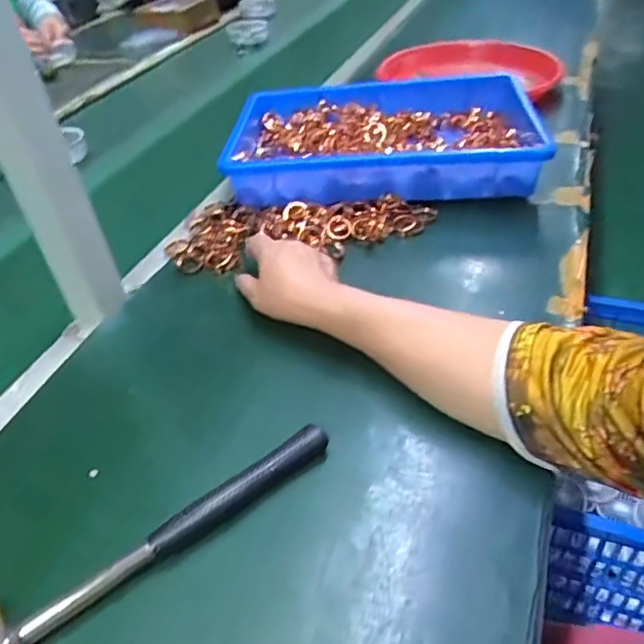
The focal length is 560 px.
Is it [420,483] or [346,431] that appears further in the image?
[346,431]

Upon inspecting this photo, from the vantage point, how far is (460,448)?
0.396m

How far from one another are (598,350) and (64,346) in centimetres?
43.6

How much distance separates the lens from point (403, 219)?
61.1 centimetres

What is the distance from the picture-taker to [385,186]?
0.629 m

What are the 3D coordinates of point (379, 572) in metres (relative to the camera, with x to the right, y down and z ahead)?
(0.034, 0.152, 0.340)

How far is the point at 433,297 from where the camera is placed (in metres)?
0.632

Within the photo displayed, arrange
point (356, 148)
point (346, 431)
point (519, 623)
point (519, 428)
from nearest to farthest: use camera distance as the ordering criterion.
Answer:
point (519, 623) < point (519, 428) < point (346, 431) < point (356, 148)

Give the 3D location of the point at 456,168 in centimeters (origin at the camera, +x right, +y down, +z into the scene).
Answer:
(14.8, -16.8, 61.6)

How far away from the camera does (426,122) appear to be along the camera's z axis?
74.8 cm

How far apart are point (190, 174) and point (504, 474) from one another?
940 millimetres

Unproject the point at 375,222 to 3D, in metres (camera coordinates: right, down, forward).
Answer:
(0.057, -0.105, 0.594)

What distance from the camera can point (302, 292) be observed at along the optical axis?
46.7 cm

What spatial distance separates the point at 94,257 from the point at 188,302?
94 mm

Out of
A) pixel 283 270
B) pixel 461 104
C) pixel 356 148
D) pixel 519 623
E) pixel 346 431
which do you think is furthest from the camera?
pixel 461 104

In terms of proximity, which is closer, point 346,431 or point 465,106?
point 346,431

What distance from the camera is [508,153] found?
0.597 meters

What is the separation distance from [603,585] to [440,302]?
1.624 feet

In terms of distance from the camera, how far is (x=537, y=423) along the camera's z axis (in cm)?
36.5

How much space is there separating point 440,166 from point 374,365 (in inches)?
10.93

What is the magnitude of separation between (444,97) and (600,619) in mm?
815

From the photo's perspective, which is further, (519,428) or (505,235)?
(505,235)

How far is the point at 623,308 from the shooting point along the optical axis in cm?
101.2
